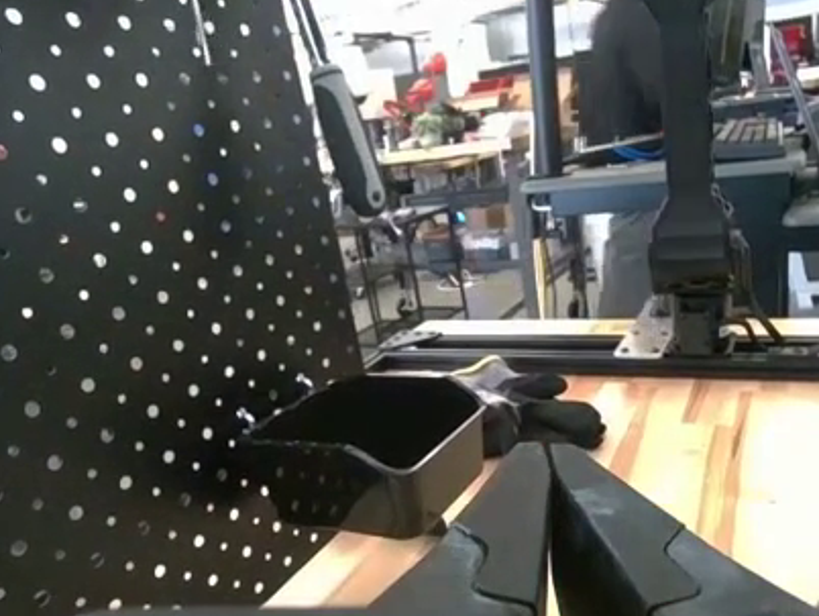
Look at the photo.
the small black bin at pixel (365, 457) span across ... 5.1 inches
